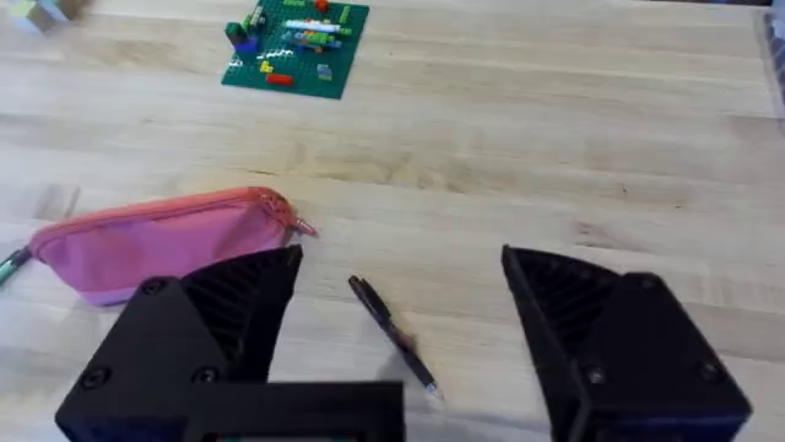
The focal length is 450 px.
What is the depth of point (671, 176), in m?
0.48
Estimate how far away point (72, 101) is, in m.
0.58
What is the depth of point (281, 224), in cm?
45.4
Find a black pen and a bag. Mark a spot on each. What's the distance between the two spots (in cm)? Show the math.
Black pen: pixel (393, 332), depth ≈ 42.7 cm
Bag: pixel (161, 240), depth ≈ 41.1 cm
Offset across the image ≈ 23.0 cm
Depth offset = 42.7 - 41.1 = 1.6 cm
Distance = sqrt(offset across the image^2 + depth offset^2) = sqrt(23.0^2 + 1.6^2) = 23.1 cm
